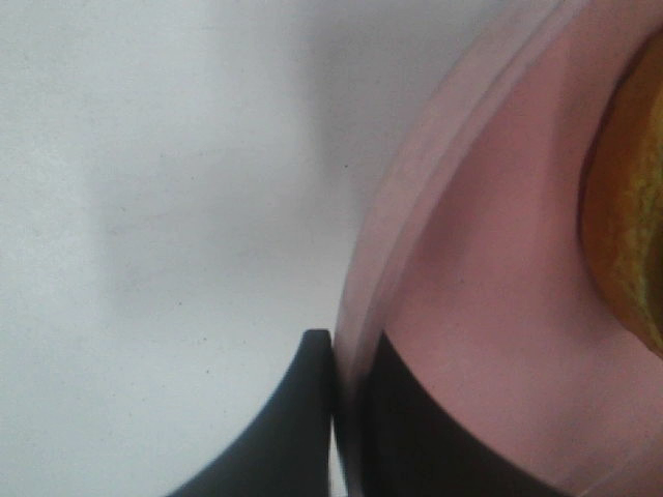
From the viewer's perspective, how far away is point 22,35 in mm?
136

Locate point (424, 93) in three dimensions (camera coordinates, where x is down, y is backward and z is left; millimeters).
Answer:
(-44, -170, -30)

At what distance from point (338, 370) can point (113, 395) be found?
0.107 metres

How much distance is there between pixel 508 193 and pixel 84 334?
0.432ft

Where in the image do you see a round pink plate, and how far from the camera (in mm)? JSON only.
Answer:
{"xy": [486, 269], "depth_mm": 128}

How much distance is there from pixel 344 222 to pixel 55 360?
0.330ft

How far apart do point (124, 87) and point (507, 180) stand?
0.346 ft

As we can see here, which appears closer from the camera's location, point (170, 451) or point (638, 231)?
point (638, 231)

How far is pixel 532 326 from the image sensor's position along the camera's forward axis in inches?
5.57

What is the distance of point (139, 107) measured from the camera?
0.148m

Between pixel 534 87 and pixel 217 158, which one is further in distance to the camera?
pixel 217 158

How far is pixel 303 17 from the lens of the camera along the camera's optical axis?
15.3 centimetres

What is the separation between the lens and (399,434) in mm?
76

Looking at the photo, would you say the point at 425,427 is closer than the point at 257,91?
Yes

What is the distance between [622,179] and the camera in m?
0.123

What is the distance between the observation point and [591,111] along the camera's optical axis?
0.123m

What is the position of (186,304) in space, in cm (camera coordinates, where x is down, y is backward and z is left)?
(2.5, -16.8, 4.7)

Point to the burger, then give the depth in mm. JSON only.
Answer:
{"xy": [630, 218], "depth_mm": 122}

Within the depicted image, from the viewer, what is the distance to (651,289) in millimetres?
127
